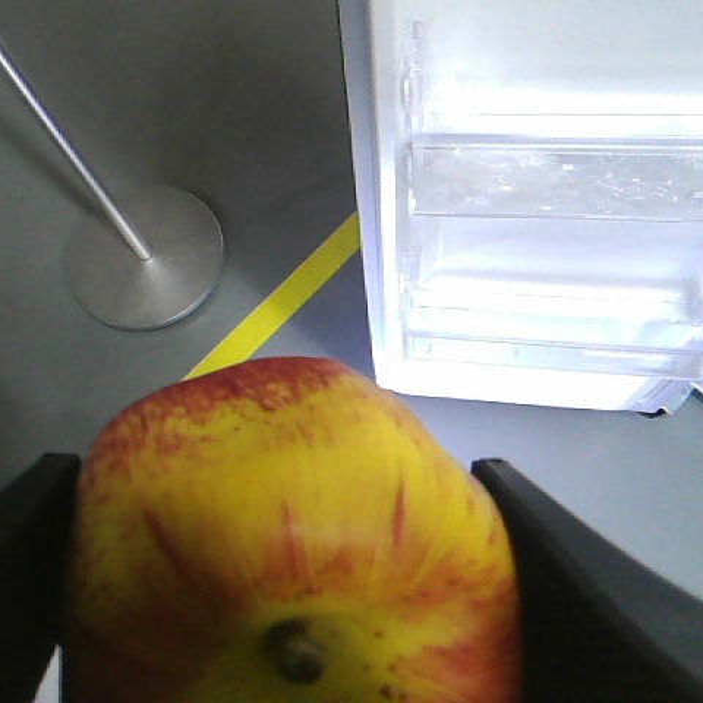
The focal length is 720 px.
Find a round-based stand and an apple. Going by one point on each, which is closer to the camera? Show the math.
Round-based stand: at (126, 292), depth ≈ 123.9 cm
Apple: at (283, 542), depth ≈ 8.5 cm
Comparison: 8.5 < 123.9
Answer: apple
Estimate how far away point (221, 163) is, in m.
1.308
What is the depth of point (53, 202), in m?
1.355
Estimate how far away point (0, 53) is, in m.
0.827
